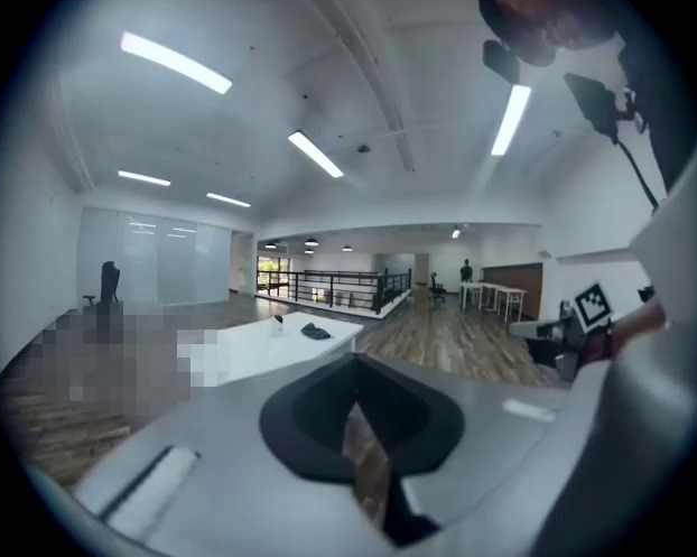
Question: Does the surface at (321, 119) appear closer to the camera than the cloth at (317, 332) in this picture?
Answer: No.

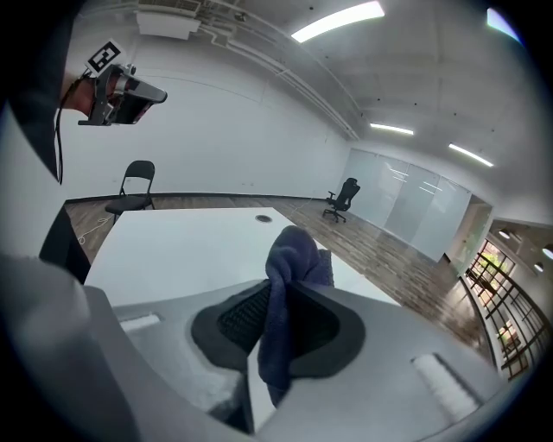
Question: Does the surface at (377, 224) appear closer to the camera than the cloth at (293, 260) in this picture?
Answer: No.

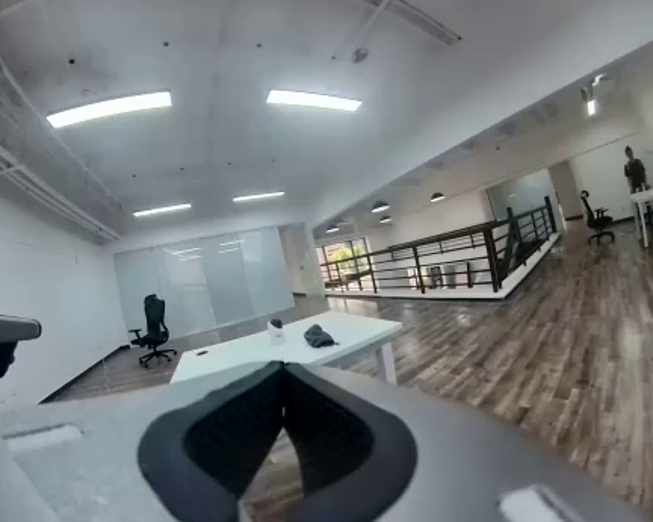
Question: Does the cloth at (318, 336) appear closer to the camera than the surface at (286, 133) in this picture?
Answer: Yes.

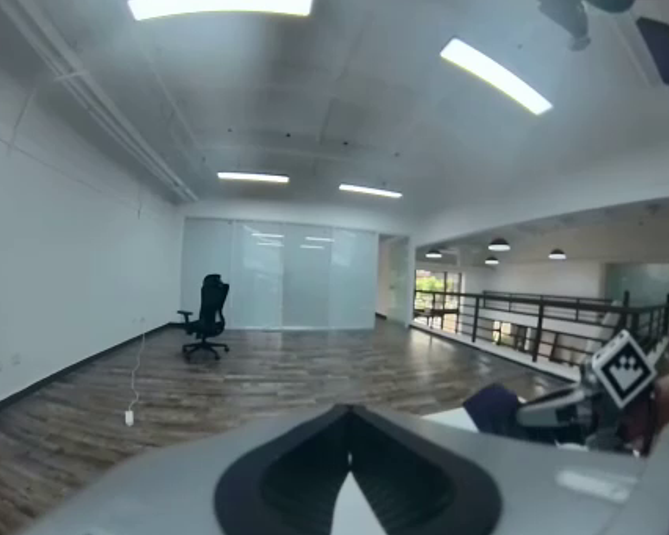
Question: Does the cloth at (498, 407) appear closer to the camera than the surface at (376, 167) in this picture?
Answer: Yes.

